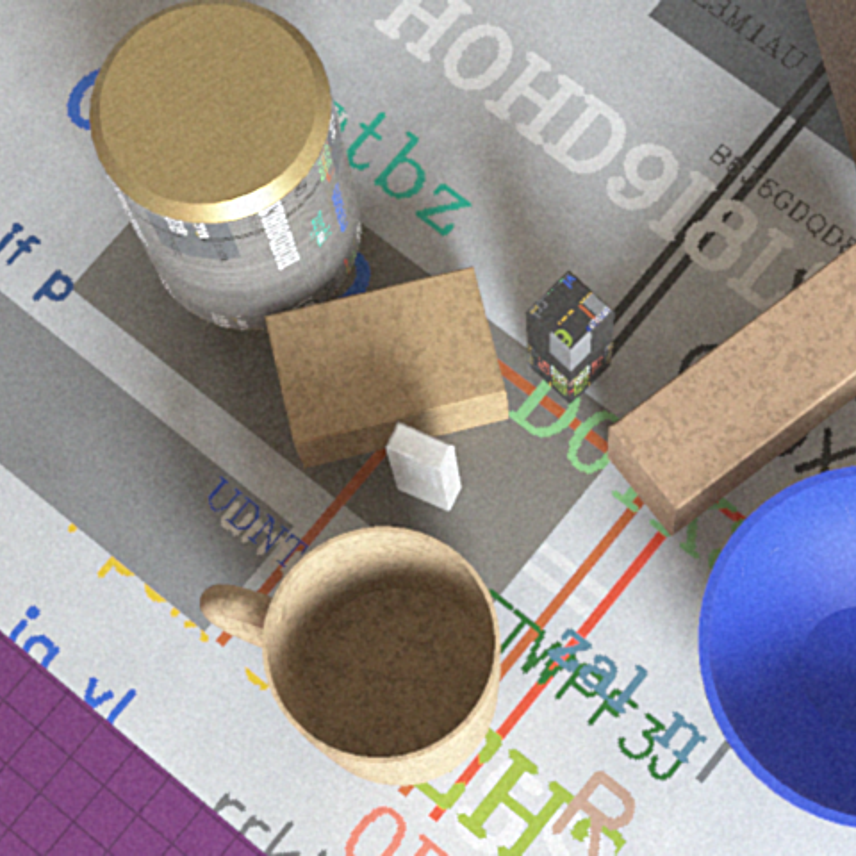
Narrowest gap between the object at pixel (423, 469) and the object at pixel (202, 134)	6 cm
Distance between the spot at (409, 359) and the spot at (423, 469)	4 cm
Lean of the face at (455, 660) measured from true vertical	90°
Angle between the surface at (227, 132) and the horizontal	0°
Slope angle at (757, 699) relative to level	44°
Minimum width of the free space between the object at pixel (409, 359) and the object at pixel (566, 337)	1 cm
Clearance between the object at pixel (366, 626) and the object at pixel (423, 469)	3 cm
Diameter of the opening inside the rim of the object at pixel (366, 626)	7 cm
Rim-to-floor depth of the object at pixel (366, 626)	7 cm
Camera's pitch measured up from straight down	16°
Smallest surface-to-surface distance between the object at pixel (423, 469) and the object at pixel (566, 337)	5 cm
